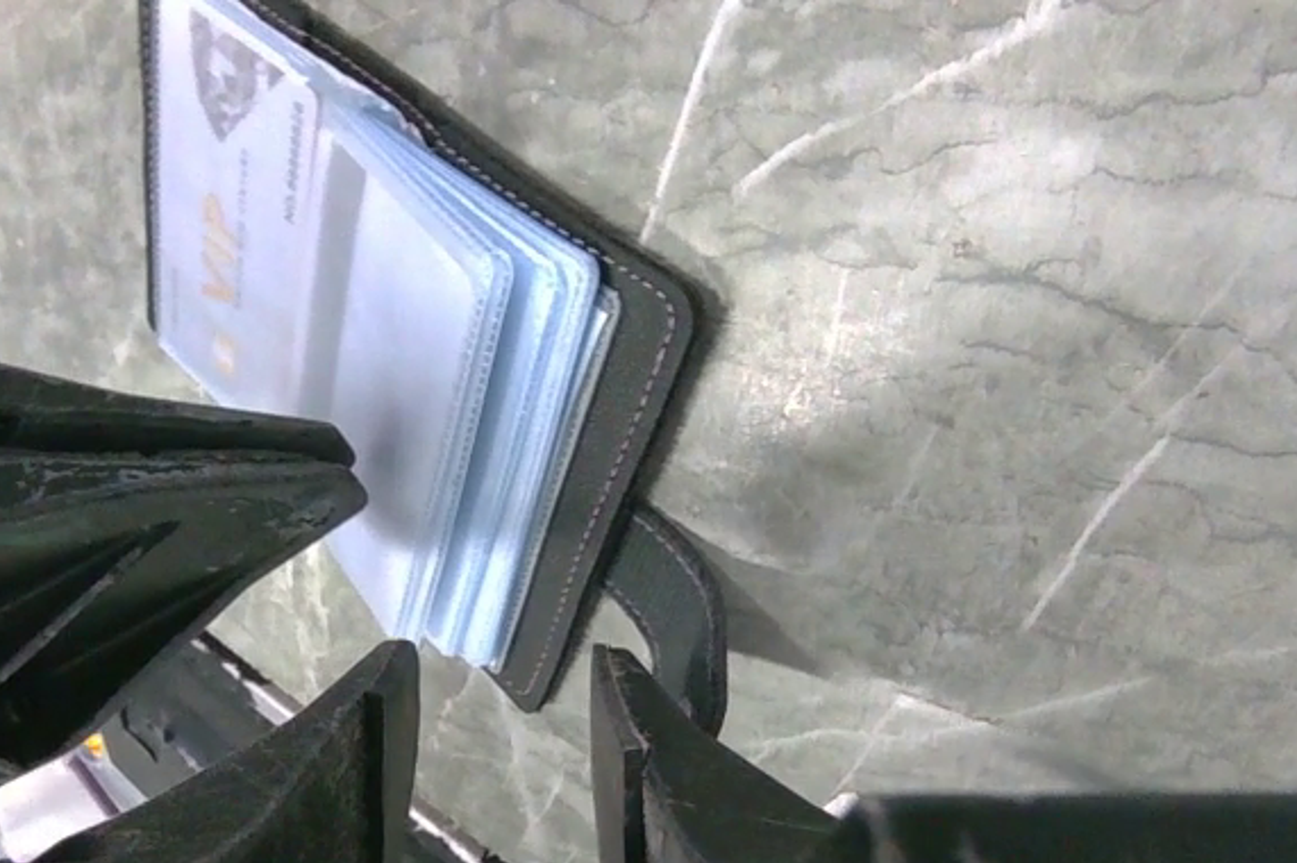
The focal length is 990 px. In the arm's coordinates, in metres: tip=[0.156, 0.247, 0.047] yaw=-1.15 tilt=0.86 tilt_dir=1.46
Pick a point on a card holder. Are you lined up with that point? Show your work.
Card holder: at (614, 550)
Where the gripper would land if lowered straight down: (660, 579)
Gap right in the image ≈ -0.011 m
Gap up in the image ≈ 0.002 m
Image right, in the arm's axes = (cos(yaw), sin(yaw)) = (cos(-1.15), sin(-1.15)) = (0.408, -0.913)
Image up, in the arm's axes = (-sin(yaw), cos(yaw)) = (0.913, 0.408)
Move = gap right × image right + gap up × image up = -0.011 × (0.408, -0.913) + 0.002 × (0.913, 0.408) = (-0.003, 0.011) m
New position = tip + move = (0.156, 0.247) + (-0.003, 0.011) = (0.153, 0.258) m
Length of the move = √((-0.003)² + 0.011²) = 0.011 m
Lined up (within 0.02 m)? 0.011 < 0.02, so yes
